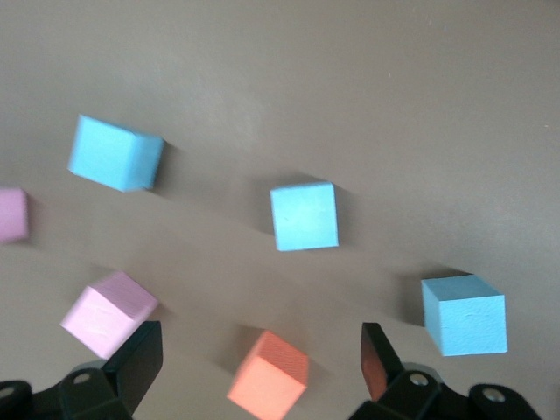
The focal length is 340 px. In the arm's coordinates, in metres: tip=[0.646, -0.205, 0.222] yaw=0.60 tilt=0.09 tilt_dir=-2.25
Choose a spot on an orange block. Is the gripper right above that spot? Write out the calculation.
Orange block: at (269, 375)
Where the gripper would land: (292, 244)
Error right in the picture ≈ -0.022 m
Error up in the picture ≈ -0.130 m
Picture right, in the arm's axes = (cos(yaw), sin(yaw)) = (cos(0.60), sin(0.60)) = (0.825, 0.565)
Picture up, in the arm's axes = (-sin(yaw), cos(yaw)) = (-0.565, 0.825)
Move = error right × picture right + error up × picture up = -0.022 × (0.825, 0.565) + (-0.130) × (-0.565, 0.825) = (0.055, -0.120) m
Target = tip + move = (0.646, -0.205) + (0.055, -0.120) = (0.701, -0.325) m
Distance to move = √(0.055² + (-0.120)²) = 0.132 m
Lined up (within 0.02 m)? 0.132 ≥ 0.02, so no
